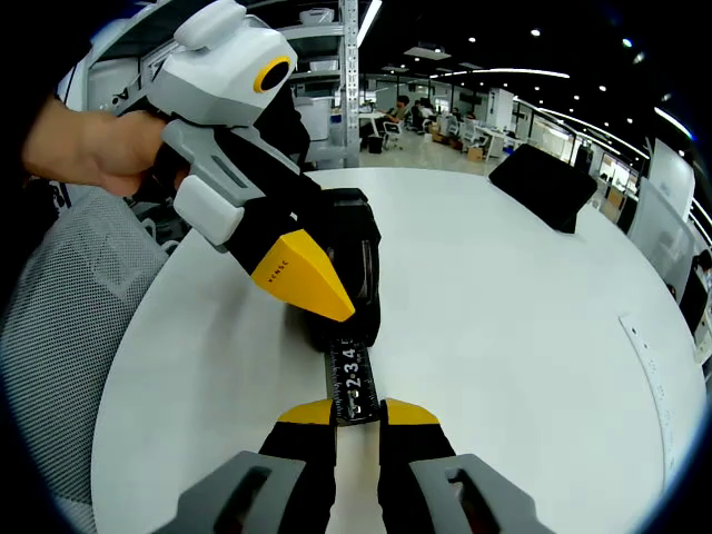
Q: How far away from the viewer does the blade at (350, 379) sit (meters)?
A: About 0.114 m
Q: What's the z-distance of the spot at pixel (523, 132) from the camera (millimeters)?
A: About 3428 mm
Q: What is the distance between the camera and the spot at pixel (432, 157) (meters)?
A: About 3.185 m
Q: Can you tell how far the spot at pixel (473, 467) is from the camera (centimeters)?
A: About 4.5 cm
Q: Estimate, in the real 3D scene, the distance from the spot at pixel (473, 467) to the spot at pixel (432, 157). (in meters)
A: About 3.905 m
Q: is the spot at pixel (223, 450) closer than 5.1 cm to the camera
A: Nope
